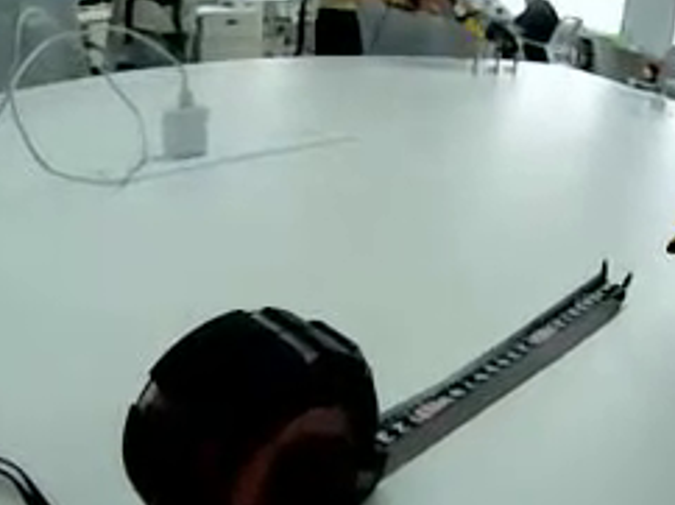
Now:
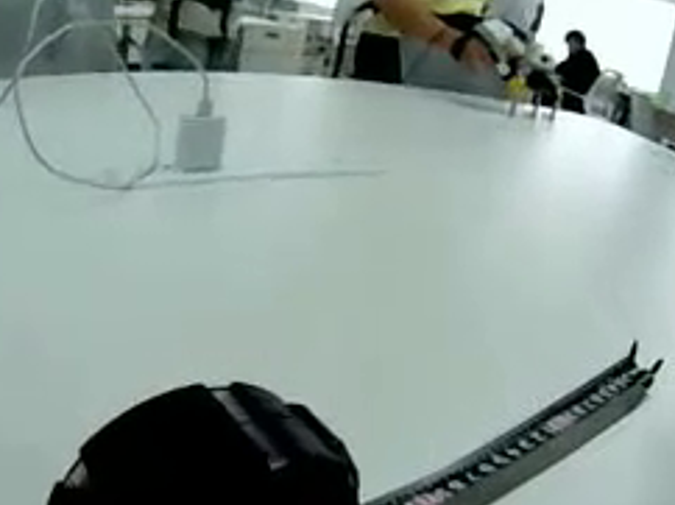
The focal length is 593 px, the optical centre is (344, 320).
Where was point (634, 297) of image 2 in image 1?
[606, 223]
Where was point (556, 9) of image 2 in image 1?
out of view
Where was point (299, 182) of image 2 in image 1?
[281, 157]
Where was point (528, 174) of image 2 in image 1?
[498, 125]
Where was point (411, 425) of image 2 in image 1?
[410, 351]
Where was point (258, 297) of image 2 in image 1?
[259, 261]
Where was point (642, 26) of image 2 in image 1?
out of view
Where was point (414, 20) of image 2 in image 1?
out of view
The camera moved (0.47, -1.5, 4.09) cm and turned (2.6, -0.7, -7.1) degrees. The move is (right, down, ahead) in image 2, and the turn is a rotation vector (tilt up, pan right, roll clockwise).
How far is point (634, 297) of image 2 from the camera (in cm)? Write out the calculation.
In image 1: (606, 223)
Lens distortion: too large to triangulate
Depth by eye ≈ 50.0 cm
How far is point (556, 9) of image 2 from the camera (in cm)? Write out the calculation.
In image 1: out of view, so can't triangulate
Depth by eye ≈ 568.2 cm
